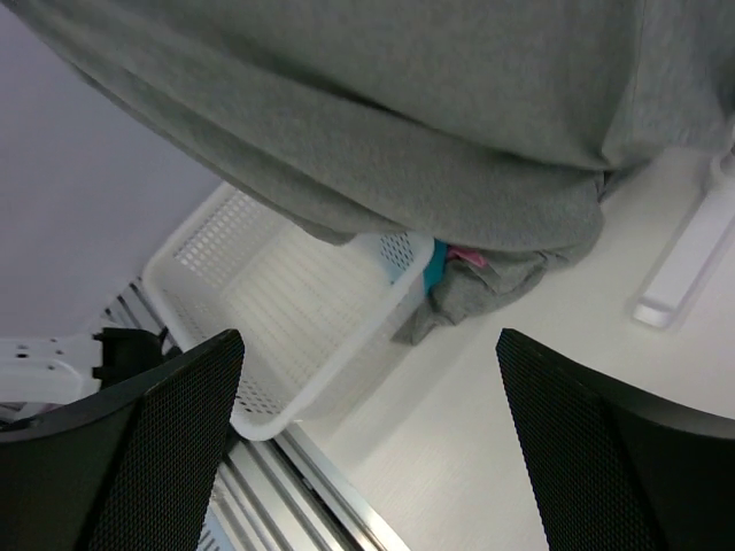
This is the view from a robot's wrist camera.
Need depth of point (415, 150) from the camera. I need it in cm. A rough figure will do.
about 30cm

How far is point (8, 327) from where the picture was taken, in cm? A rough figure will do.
about 68cm

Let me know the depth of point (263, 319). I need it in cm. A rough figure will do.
about 62cm

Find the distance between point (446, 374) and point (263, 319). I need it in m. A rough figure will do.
about 0.27m

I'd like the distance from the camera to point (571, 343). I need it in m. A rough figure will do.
about 0.44m

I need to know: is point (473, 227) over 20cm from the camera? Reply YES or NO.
YES

